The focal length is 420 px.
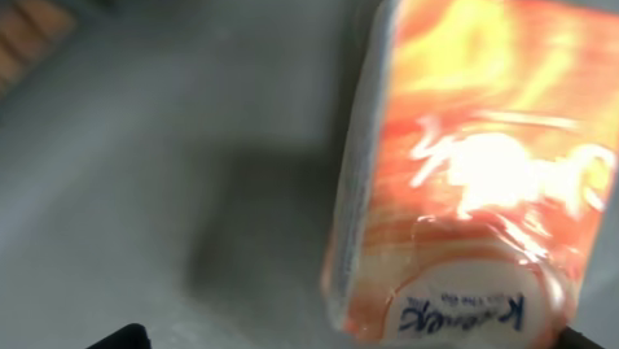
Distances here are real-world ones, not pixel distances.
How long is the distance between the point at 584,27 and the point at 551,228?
39mm

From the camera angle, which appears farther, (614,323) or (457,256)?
(614,323)

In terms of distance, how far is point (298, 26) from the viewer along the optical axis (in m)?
0.12

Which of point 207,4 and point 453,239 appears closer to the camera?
point 453,239

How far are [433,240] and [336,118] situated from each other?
1.95 inches

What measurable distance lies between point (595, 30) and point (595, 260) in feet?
0.23

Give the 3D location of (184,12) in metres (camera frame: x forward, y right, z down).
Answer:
(0.116, -0.033, -0.043)

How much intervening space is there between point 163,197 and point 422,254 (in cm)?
7.4

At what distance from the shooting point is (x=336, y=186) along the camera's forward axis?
118 mm

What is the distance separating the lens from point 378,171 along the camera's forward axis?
81mm

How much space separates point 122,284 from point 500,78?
0.11 meters

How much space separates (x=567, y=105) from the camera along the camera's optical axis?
7.9cm

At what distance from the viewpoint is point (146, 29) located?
0.384 feet

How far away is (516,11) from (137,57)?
0.306 ft

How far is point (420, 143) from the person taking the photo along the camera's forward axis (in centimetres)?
8.1

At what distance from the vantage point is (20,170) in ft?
0.40

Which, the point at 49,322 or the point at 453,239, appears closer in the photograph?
the point at 453,239

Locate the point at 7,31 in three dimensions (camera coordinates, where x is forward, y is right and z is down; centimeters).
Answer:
(11.6, -7.8, -3.7)

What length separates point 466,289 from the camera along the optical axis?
79mm

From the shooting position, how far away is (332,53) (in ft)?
0.38

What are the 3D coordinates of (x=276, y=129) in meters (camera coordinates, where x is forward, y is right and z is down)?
(0.118, -0.009, -0.012)
